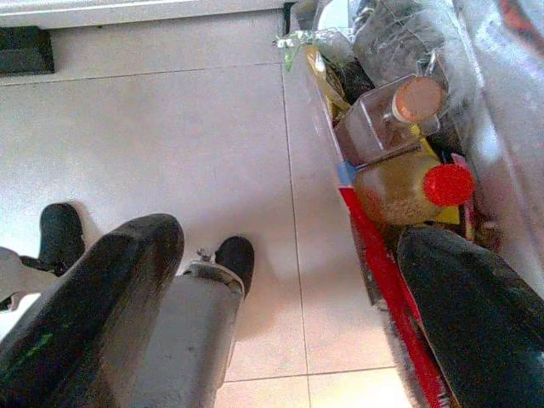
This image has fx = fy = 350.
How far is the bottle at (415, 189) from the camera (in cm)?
31.4
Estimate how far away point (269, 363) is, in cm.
67.8
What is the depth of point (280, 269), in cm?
66.7
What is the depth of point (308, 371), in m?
0.681
